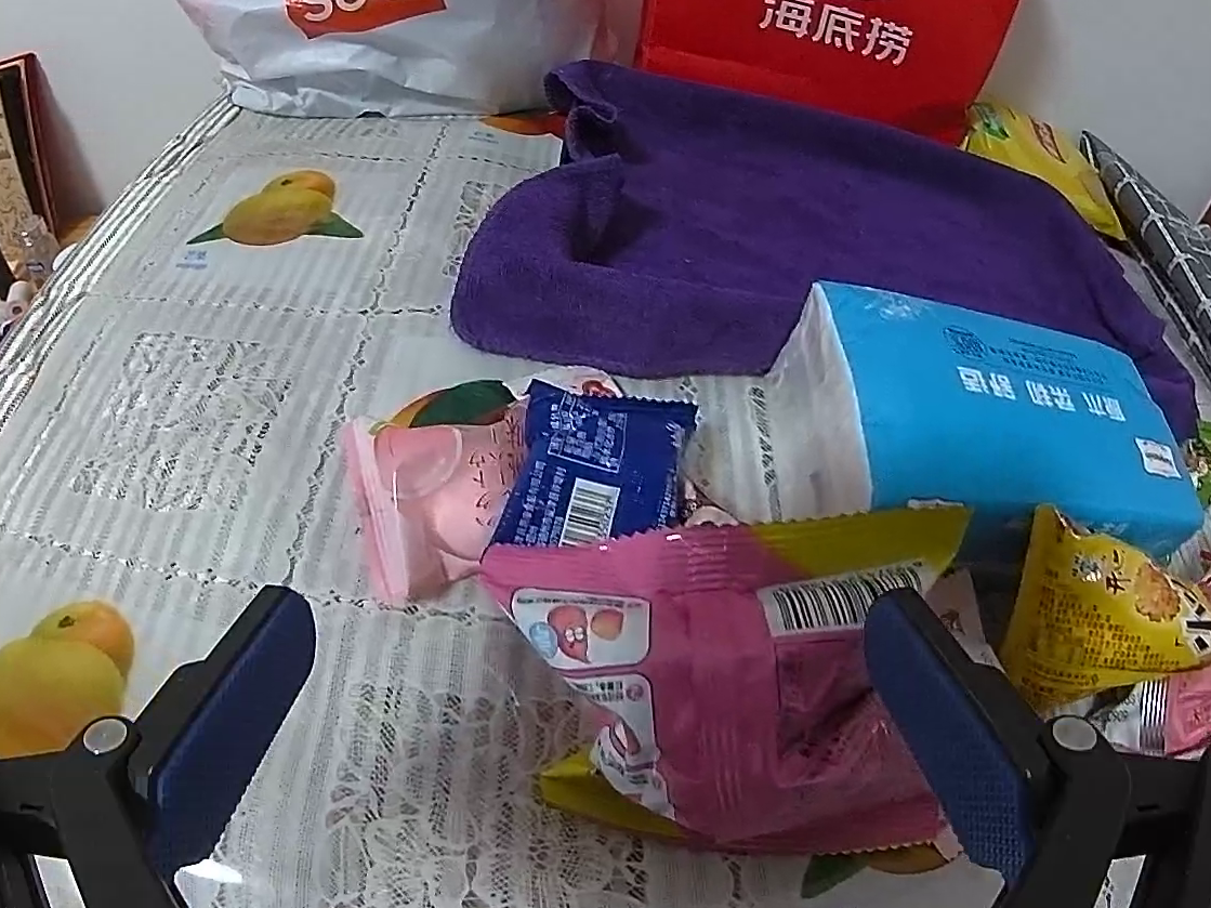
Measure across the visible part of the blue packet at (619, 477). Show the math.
True span ≈ 4.2 cm
Endpoints: (524, 463), (680, 486)
Span in the image = √((680 - 524)² + (486 - 463)²) = 158 px
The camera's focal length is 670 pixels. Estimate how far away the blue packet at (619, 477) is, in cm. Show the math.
Depth = focal length × true span / span in the image = 670 × 4.2 / 158 = 17.8 cm
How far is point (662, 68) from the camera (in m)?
0.37
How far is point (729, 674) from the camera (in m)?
0.11
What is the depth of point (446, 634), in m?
0.17
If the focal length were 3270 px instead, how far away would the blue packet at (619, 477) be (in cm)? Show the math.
Depth = focal length × true span / span in the image = 3270 × 4.2 / 158 = 86.9 cm
